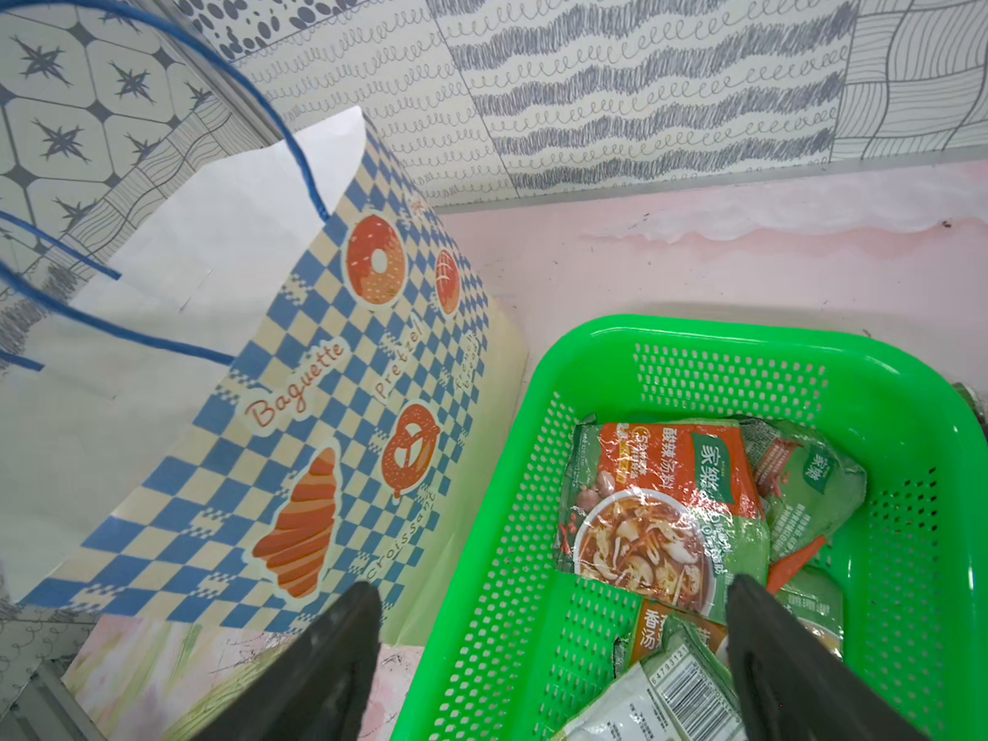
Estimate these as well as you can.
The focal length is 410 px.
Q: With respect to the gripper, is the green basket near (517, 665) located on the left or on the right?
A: Left.
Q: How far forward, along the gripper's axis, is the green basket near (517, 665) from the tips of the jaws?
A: 11.7 centimeters.
